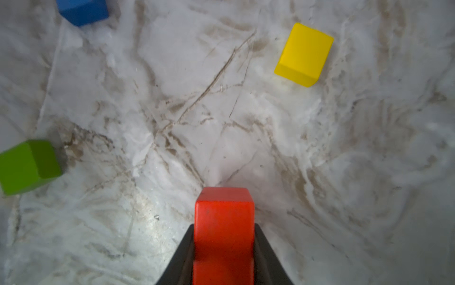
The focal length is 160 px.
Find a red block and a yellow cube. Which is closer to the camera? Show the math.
Red block: pixel (223, 264), depth: about 7.6 cm
Yellow cube: pixel (307, 48), depth: about 11.1 cm
Compare the depths: 7.6 < 11.1
Closer to the camera: red block
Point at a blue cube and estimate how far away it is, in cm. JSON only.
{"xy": [83, 12], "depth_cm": 12.4}
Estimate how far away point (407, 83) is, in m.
0.122
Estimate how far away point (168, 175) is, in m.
0.126
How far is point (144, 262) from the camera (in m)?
0.124
